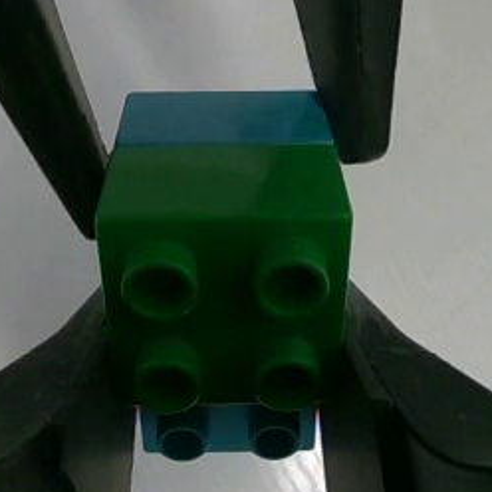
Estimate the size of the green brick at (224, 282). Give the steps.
True span ≈ 3.8 cm
Endpoints: (224, 145), (224, 401)
Span in pixels = 401 - 145 = 256 px
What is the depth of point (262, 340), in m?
0.109
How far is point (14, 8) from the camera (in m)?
0.092
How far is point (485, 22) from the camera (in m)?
0.349
